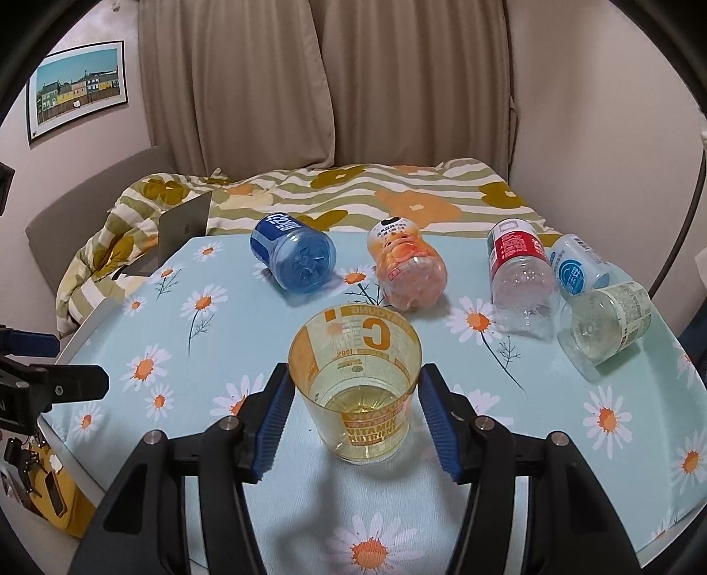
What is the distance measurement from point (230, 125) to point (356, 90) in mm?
765

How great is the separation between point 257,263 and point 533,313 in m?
0.314

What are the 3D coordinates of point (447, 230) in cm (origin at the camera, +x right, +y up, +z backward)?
(26.6, 20.5, -73.1)

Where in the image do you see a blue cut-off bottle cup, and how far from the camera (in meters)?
[294,257], 0.242 meters

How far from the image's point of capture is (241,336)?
23.5cm

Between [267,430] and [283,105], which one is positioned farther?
[283,105]

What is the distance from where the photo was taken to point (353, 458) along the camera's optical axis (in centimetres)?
14.1

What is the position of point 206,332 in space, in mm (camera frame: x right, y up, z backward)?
(-147, -31, -240)

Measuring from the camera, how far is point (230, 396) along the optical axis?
0.186 metres

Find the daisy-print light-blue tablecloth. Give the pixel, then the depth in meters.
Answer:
(199, 336), 0.237 meters

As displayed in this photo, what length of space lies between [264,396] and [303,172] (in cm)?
137.7

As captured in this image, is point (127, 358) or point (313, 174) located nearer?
point (127, 358)

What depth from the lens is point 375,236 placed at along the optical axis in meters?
0.260

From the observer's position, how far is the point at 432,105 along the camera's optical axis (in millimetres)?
1157

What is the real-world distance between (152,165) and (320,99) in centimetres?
111.0

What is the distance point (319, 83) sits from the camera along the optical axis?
0.998 meters

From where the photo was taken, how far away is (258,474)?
0.062 m

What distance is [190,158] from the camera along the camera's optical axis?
4.341 feet

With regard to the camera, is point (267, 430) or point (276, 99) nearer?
point (267, 430)
